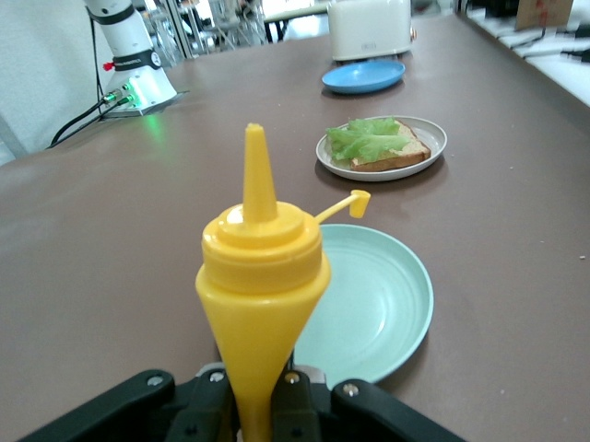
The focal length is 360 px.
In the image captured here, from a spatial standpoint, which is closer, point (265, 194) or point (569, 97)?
point (265, 194)

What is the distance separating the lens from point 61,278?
46.6 centimetres

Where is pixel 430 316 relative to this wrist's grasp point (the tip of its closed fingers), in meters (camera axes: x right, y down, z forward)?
(0.117, 0.016, 0.121)

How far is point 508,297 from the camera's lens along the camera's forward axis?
0.319 meters

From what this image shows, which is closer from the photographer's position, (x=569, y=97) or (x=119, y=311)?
(x=119, y=311)

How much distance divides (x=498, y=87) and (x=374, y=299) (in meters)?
0.615

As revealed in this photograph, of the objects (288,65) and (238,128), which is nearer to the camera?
(238,128)

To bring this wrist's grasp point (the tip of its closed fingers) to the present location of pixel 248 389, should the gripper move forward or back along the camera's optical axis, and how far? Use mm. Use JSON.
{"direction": "back", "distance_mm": 54}

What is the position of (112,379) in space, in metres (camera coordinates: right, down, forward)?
(-0.170, 0.145, 0.325)

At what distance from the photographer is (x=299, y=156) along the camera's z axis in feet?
2.060

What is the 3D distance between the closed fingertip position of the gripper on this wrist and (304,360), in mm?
145

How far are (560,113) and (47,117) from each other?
4.327 ft

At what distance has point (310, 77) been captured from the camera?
1015 millimetres

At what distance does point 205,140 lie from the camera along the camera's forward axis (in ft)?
2.522

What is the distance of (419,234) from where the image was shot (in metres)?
0.408

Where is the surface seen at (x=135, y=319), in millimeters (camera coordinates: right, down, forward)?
(-175, 104, 383)

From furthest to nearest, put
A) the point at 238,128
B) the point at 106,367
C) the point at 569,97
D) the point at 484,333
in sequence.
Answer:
the point at 238,128 > the point at 569,97 > the point at 106,367 > the point at 484,333

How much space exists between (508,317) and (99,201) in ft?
2.088

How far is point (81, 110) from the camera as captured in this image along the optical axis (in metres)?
1.238

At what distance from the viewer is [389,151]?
520mm

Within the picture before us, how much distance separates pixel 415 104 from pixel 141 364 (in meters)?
0.660

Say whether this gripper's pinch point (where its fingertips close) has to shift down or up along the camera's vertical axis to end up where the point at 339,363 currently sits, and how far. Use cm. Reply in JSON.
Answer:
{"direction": "down", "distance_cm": 5.4}

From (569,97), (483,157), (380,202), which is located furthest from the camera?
(569,97)

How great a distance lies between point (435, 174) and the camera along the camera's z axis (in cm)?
50.3

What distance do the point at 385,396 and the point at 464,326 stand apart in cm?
23.2

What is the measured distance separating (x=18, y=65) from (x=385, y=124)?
108.3 centimetres

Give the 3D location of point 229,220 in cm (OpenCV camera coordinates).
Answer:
(-2.0, -0.1, 10.2)
